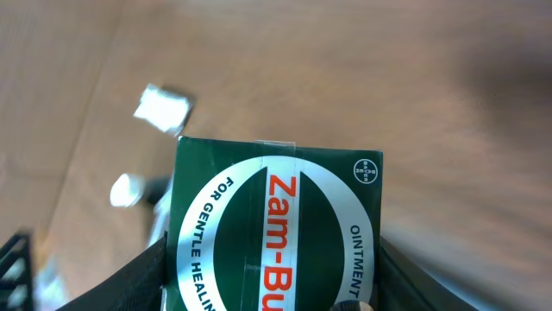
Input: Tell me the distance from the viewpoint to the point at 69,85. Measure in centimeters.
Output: 73.0 cm, roughly.
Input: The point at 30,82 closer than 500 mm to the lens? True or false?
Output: False.
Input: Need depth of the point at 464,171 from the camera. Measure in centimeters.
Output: 21.7 cm from the camera.
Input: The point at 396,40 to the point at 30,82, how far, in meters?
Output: Roughly 0.819 m.
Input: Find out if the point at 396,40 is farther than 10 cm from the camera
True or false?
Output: True.
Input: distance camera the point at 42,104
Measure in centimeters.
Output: Depth: 70.5 cm.
